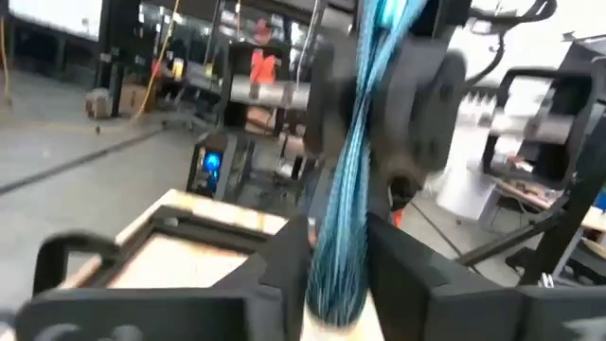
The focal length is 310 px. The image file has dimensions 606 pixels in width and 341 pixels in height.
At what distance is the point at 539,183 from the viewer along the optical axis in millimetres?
162

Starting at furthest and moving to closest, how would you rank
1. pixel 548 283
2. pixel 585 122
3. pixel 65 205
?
1. pixel 65 205
2. pixel 548 283
3. pixel 585 122

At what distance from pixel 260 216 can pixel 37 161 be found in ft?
8.466

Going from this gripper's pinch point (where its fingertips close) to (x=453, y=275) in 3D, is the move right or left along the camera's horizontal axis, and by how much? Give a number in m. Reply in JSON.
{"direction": "right", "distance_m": 0.020}

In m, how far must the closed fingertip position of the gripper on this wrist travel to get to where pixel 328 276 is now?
0.020

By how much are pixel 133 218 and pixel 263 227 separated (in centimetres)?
176.0

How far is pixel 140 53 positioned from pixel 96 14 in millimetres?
692

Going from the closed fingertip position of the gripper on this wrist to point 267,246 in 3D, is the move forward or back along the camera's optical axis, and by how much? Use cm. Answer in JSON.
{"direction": "back", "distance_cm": 3.1}

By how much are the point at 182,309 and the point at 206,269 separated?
0.478m

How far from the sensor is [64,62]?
4.080m

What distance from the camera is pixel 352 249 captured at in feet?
0.310

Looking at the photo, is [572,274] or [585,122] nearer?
[585,122]

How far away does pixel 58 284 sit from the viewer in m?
0.383

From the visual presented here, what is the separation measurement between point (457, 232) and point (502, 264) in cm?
60.2

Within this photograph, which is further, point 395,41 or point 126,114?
point 126,114

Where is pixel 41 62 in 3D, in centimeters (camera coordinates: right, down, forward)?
(-351.0, -146.2, 401.7)

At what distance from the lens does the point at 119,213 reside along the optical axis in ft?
6.737

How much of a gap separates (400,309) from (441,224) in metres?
4.047

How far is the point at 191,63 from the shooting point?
3776 millimetres

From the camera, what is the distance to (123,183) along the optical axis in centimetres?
244.1

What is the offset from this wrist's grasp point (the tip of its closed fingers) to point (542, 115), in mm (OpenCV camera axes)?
(108, -48, 43)

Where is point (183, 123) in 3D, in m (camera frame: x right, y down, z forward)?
(-1.707, -0.691, 4.245)

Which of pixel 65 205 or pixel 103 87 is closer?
pixel 65 205

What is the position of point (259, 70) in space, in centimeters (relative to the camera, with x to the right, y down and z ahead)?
(-2.7, -6.0, 18.0)

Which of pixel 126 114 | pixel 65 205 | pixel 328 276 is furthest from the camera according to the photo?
pixel 126 114

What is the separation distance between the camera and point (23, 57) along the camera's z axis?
155.61 inches

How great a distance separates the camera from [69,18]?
3.633 meters
